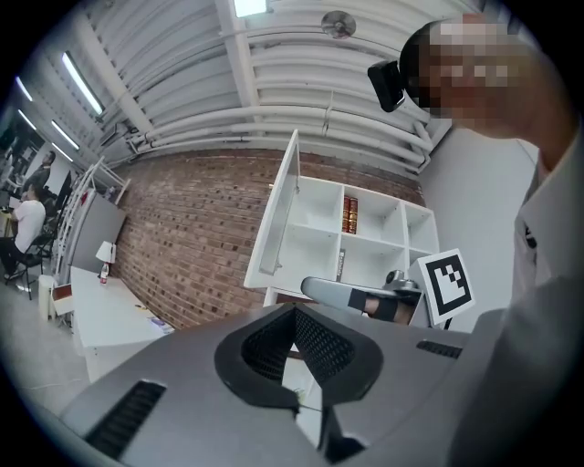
Between the spot at pixel x=409, y=198 and the spot at pixel x=292, y=205, the lens is nearest to the spot at pixel x=292, y=205.
The estimated depth of the spot at pixel x=349, y=219 from the camera is 76.7 cm.
As far as I can tell, the spot at pixel x=366, y=120 is 82.4 cm from the camera.
Of the spot at pixel x=349, y=115 and the spot at pixel x=286, y=338, the one nearer the lens is the spot at pixel x=286, y=338.
From the lens, the spot at pixel x=281, y=236 is about 59.7 cm away.
The spot at pixel x=409, y=198 and the spot at pixel x=366, y=120 sit about 83.8 cm from each other.
